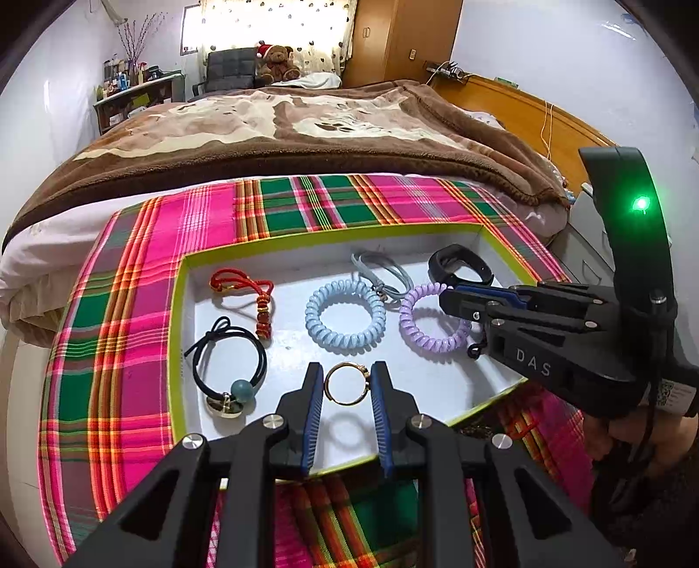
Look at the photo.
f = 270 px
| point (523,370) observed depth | 9.6 cm |
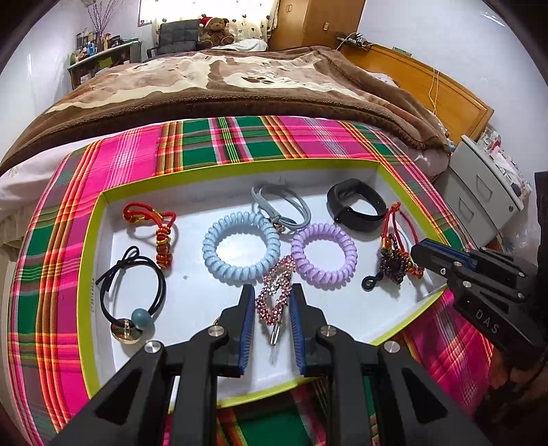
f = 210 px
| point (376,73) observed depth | 103.4 cm |
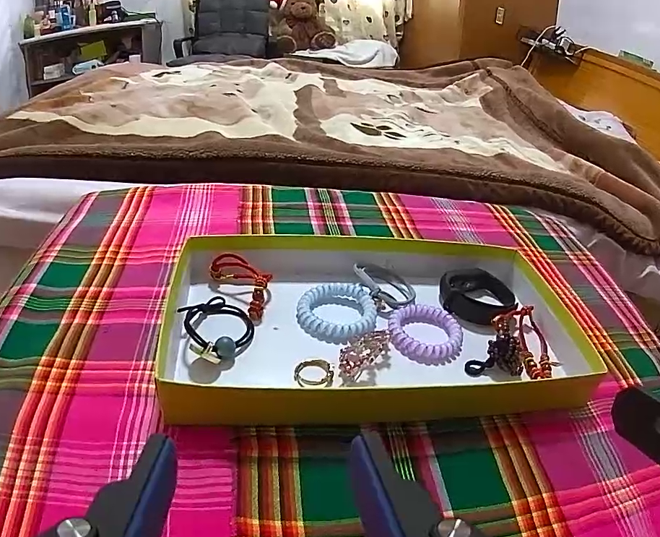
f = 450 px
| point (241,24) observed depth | 223.0 cm |
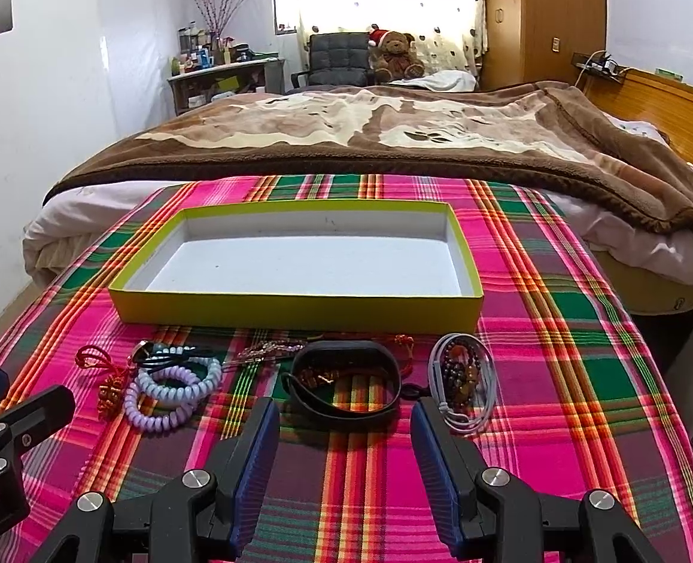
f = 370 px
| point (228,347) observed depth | 24.3 cm |
